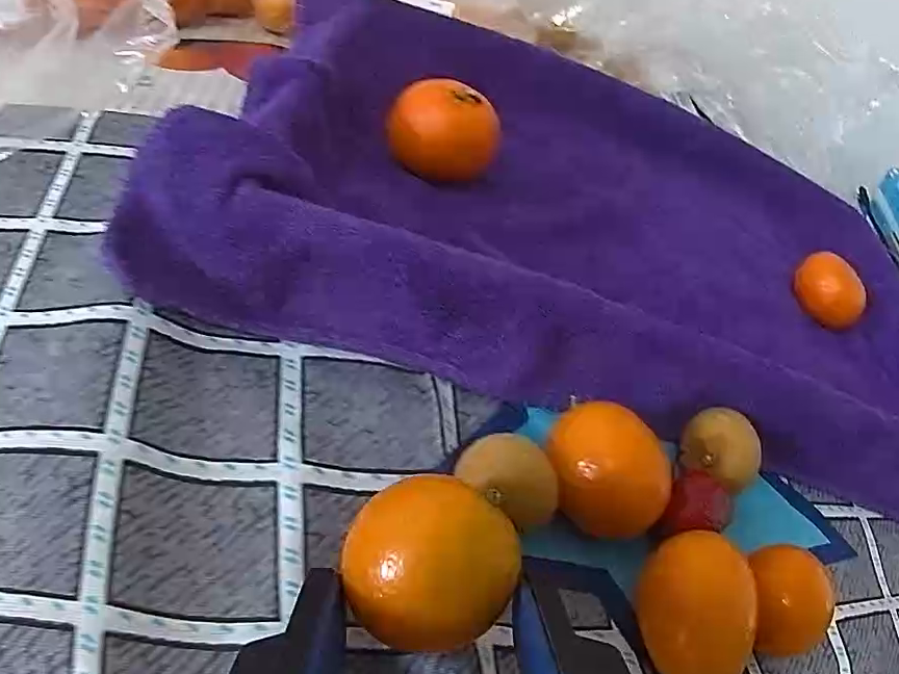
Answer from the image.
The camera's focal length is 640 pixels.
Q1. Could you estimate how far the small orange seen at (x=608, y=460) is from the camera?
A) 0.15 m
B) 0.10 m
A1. A) 0.15 m

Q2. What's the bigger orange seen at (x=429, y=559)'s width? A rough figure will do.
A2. 0.03 m.

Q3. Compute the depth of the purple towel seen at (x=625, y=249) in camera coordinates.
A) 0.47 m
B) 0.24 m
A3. B) 0.24 m

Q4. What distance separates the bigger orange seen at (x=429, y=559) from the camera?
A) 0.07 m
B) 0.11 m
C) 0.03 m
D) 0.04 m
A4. B) 0.11 m

